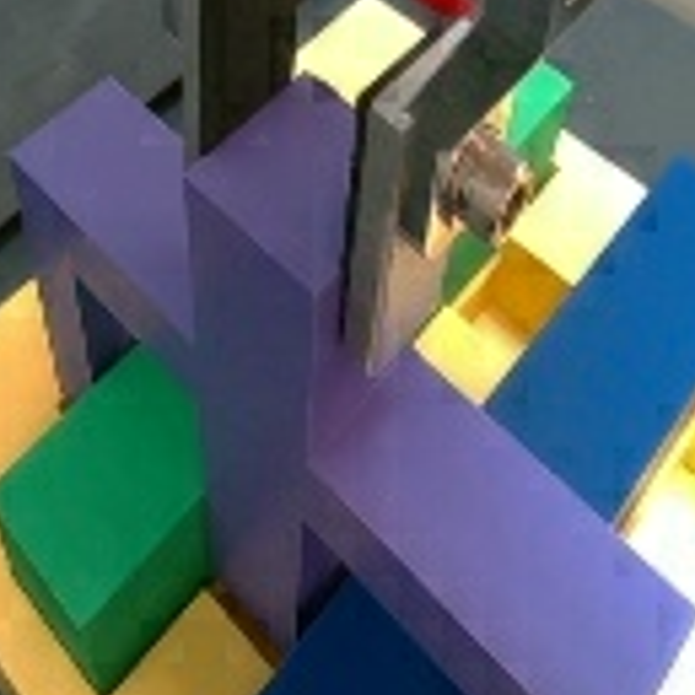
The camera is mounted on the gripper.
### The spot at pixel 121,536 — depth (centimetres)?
~18.7 centimetres

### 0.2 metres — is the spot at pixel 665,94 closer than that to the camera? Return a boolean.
false

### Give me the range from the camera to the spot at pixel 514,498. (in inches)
~6.1 inches

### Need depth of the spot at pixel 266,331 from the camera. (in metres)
~0.143 metres

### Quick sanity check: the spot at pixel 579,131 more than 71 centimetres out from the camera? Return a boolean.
false

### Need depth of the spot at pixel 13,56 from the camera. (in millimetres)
~337 millimetres

